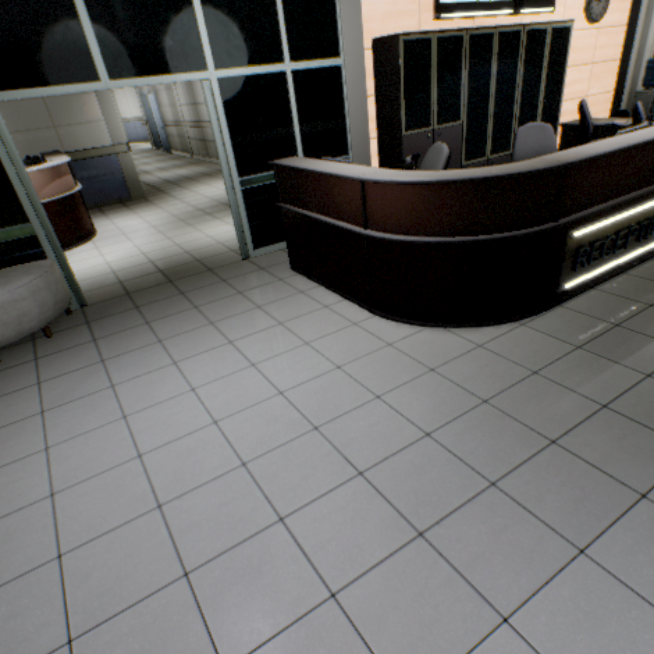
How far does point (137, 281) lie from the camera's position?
18.7 ft

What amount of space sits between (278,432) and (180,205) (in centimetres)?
787

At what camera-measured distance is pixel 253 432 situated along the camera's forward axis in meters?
2.86

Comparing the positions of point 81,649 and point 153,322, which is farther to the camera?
point 153,322

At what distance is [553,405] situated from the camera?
8.93 ft

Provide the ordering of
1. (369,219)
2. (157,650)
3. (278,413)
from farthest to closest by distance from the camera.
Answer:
(369,219), (278,413), (157,650)

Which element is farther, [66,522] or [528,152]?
[528,152]

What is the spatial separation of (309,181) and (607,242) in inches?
108

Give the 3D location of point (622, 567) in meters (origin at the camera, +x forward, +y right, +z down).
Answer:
(1.76, 1.26, 1.03)

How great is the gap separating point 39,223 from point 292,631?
15.2 feet

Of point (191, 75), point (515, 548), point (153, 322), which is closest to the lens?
point (515, 548)

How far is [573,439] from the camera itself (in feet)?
8.03

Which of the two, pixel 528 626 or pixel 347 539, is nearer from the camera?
pixel 528 626

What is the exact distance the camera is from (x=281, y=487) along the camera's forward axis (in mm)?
2409

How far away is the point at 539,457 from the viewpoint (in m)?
2.36

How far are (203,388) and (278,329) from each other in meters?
0.98

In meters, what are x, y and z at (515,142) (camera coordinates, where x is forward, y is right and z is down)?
(5.30, 2.20, -2.11)

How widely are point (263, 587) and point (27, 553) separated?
1294mm

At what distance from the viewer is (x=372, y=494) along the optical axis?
2.28m

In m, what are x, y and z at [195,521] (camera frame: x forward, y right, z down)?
(2.28, -0.69, 1.03)

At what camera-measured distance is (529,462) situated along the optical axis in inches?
92.1

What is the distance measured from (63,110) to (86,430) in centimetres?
878

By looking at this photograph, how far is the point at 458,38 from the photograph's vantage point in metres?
5.90
